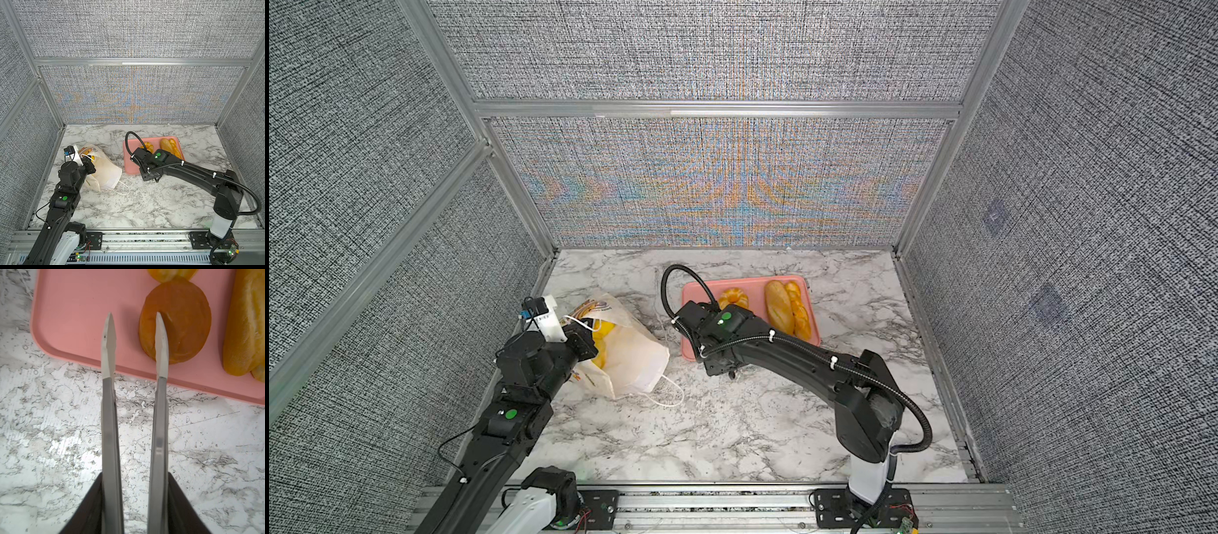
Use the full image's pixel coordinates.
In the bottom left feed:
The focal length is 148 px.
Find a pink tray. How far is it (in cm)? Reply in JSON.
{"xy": [73, 314], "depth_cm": 19.1}
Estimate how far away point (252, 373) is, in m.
0.23
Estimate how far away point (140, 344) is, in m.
0.21
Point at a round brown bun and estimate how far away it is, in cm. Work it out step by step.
Location: (180, 321)
Opposite edges: (141, 311), (209, 330)
Apparent span = sqrt((209 - 141)^2 + (330 - 311)^2) = 71 px
Physical span ≈ 8.3 cm
Distance = focal length * physical span / apparent span = 148 * 8.3 / 71 = 17.3 cm
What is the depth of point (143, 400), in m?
0.22
